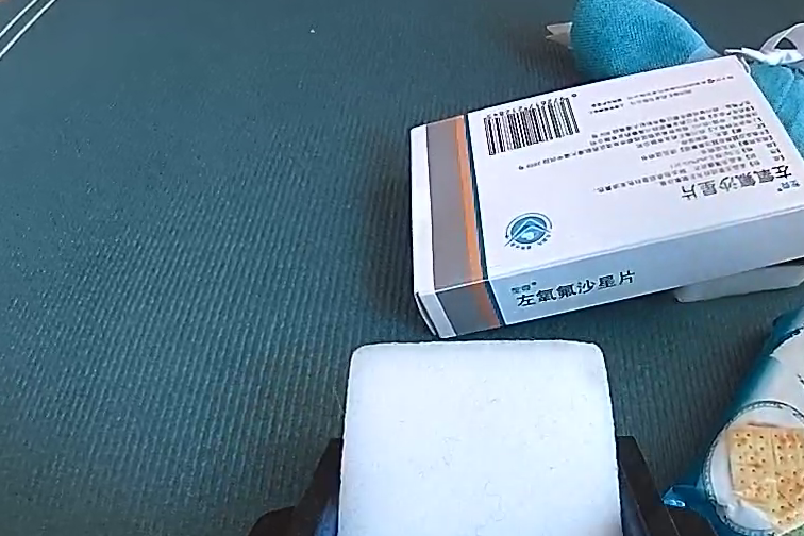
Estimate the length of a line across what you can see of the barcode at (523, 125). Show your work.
Actual size: about 2.5 cm
Endpoints: (485, 135), (573, 114)
Size in pixels = sqrt((573 - 485)^2 + (135 - 114)^2) = 90 px
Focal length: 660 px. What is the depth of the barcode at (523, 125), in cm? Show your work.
Distance from the camera = focal length * actual size / size in pixels = 660 * 2.5 / 90 = 18.3 cm
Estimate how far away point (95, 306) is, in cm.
15.8
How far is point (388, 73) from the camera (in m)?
0.25
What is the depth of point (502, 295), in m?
0.15
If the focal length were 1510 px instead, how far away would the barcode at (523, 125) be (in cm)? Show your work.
Distance from the camera = focal length * actual size / size in pixels = 1510 * 2.5 / 90 = 41.9 cm
